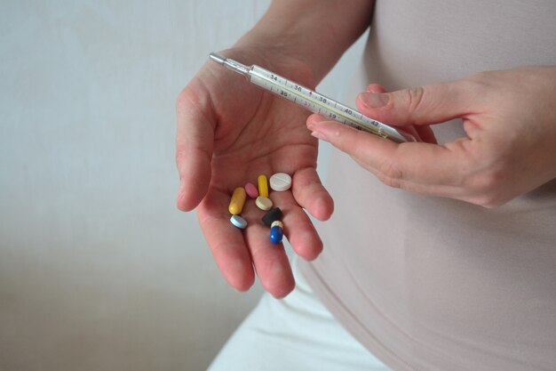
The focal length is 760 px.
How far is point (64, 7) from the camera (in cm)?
54.3
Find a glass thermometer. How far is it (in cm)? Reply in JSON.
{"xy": [313, 100], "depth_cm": 41.5}
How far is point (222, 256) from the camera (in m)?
0.364
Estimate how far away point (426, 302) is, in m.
0.443
